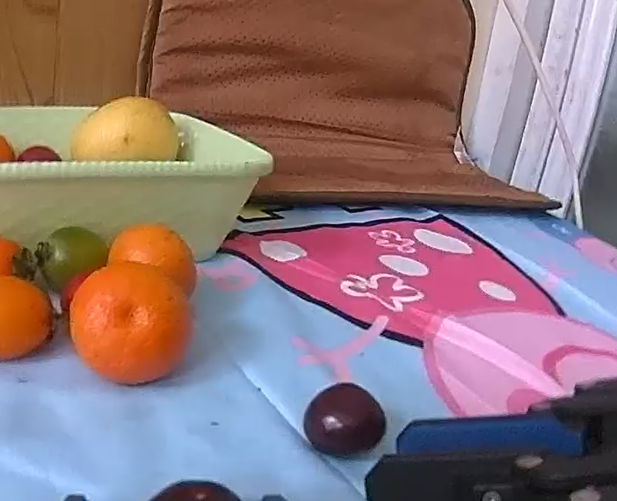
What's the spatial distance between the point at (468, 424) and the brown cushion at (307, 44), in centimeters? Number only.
45.5
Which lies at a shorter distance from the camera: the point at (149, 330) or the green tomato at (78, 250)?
point at (149, 330)
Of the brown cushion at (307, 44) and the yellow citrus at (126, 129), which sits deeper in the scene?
brown cushion
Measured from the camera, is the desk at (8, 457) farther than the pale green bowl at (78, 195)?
No
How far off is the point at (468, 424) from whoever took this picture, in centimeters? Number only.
19.2
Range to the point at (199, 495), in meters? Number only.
0.142
